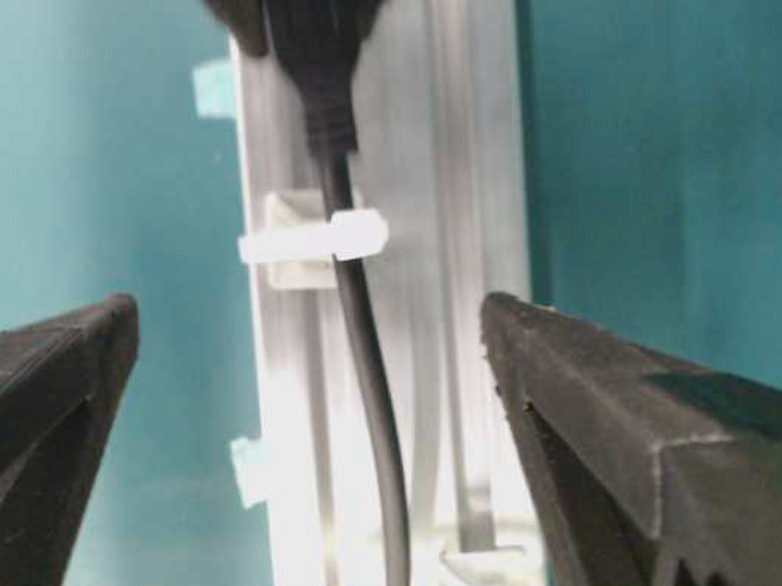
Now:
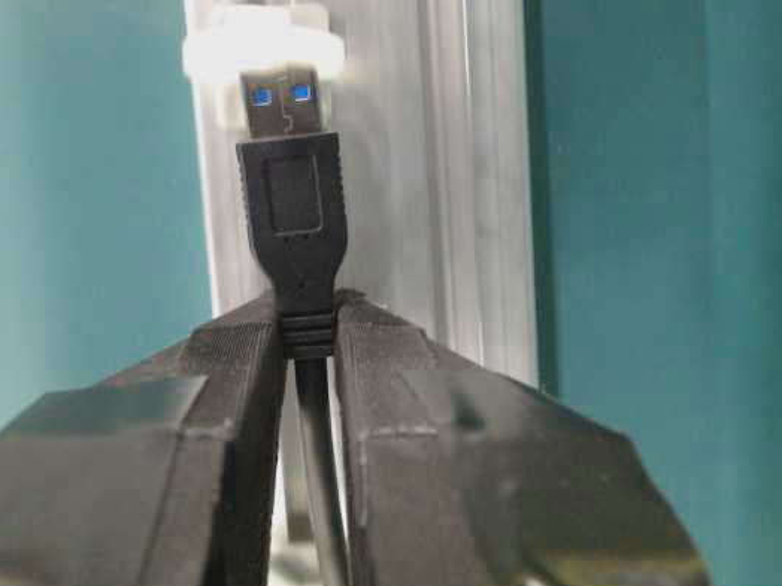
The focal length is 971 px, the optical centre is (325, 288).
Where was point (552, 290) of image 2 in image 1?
[525, 14]
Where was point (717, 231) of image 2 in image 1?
out of view
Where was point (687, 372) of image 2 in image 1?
[647, 89]
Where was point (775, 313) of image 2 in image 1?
[724, 35]
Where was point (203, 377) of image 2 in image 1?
on the gripper
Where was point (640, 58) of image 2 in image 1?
out of view
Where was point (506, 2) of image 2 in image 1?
out of view
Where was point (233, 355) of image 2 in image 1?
on the gripper
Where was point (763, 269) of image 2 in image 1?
out of view
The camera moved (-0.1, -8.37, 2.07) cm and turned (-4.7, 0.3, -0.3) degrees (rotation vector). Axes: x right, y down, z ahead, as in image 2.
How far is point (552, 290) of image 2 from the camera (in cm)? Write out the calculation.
Same point in image 1: (525, 14)
Lens distortion: small
Corrected for the turn = (525, 14) rotated by (4.7, -0.3, 0.3) degrees = (527, -73)
Parallax in y = -73 - 290 = -363 px
Pixels from centre = -73 - 288 = -361 px
Depth = (focal length * move down - pixels from centre * move ahead) / parallax = (971 * (-8.37) - (-361) * 2.07) / (-363) = (-8127.27 - (-747.27)) / (-363) = -7380 / (-363) = 20.3 cm
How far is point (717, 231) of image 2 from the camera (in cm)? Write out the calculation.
Same point in image 1: out of view, so can't triangulate
Depth ≈ 20.2 cm
